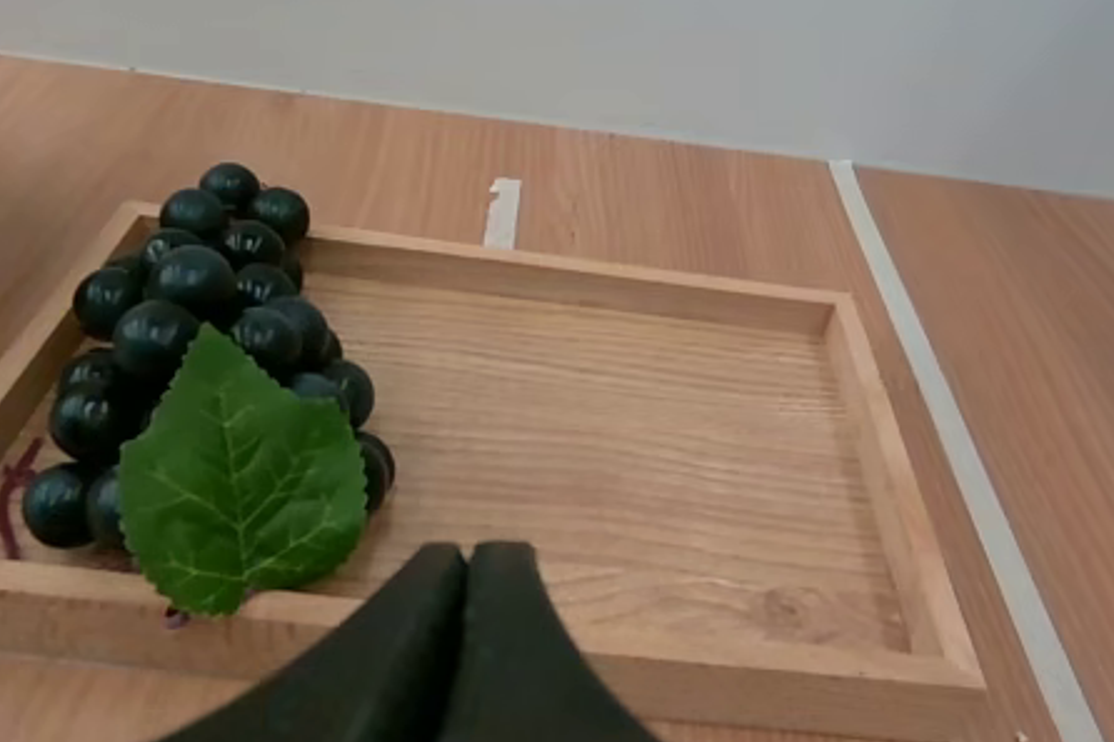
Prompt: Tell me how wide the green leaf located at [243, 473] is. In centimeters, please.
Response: 5.2 cm

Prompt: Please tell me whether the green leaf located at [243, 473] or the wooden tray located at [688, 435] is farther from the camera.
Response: The wooden tray

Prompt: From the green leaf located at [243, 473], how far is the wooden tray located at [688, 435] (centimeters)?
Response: 14.0 cm

